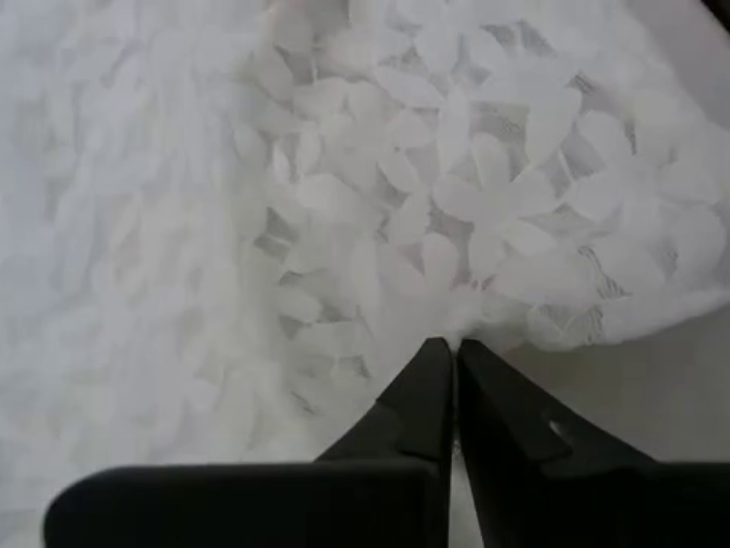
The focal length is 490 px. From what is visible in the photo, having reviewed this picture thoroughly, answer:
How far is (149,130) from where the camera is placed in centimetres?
18.4

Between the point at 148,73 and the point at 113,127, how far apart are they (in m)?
0.02

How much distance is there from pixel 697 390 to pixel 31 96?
0.849 ft

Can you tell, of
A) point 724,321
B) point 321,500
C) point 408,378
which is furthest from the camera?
point 724,321

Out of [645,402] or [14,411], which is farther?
[14,411]

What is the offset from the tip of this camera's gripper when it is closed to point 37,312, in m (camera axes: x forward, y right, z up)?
(0.089, -0.144, 0.005)

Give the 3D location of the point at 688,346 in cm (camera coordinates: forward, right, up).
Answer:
(12.0, 8.4, -1.9)

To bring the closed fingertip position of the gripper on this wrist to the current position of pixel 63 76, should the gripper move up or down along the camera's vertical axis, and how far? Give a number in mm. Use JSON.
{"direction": "up", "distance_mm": 98}

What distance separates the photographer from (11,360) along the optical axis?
199 millimetres

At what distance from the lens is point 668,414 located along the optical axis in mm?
120

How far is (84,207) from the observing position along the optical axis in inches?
7.59

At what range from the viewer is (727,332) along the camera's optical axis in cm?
11.7

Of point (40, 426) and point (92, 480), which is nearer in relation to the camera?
point (92, 480)

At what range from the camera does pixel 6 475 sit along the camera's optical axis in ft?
0.64

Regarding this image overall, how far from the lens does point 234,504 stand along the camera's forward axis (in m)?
0.04

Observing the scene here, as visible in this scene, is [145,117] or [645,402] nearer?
[645,402]

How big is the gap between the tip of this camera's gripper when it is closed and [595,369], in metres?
0.05

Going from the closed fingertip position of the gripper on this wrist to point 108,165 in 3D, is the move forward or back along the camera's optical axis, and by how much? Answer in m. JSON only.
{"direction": "forward", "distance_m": 0.083}

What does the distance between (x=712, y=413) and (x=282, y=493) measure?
125 millimetres

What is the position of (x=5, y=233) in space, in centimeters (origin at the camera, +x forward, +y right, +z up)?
(20.8, -14.3, 1.6)

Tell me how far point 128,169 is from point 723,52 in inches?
7.56

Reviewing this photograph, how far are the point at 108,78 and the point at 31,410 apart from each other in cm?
12.8

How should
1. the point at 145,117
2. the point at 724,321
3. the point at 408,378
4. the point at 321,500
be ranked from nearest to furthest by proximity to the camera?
the point at 321,500 < the point at 408,378 < the point at 724,321 < the point at 145,117

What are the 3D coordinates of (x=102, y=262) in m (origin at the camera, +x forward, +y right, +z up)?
(0.187, -0.095, 0.004)

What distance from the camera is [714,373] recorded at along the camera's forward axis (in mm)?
117

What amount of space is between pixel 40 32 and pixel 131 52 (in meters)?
0.05

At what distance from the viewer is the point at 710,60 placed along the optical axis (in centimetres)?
12.1
